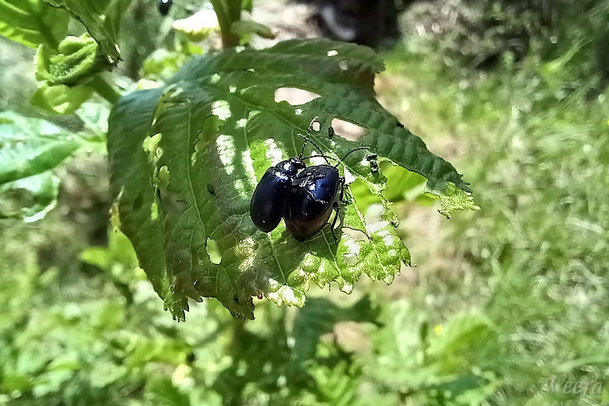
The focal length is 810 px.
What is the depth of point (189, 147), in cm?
6.9
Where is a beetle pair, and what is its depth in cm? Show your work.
Pixel: (298, 195)
Opposite edges: (257, 227), (368, 147)
Size in the image = √((368 - 257)² + (227 - 147)²) = 137 px
Real size ≈ 1.1 cm
Distance from the camera = focal length · real size / size in the image = 810 · 1.1 / 137 = 6.5 cm
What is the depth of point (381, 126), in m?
0.067
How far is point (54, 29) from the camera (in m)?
0.072
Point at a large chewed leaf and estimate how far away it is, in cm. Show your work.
Pixel: (225, 161)
Opposite edges: (118, 203), (420, 140)
Size in the image = √((420 - 118)² + (203 - 140)²) = 309 px
Real size ≈ 2.6 cm
Distance from the camera = focal length · real size / size in the image = 810 · 2.6 / 309 = 6.8 cm
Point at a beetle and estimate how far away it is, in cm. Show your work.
Pixel: (276, 188)
Opposite edges: (256, 225), (318, 117)
Size in the image = √((318 - 256)² + (225 - 117)²) = 125 px
Real size ≈ 1.0 cm
Distance from the camera = focal length · real size / size in the image = 810 · 1.0 / 125 = 6.5 cm
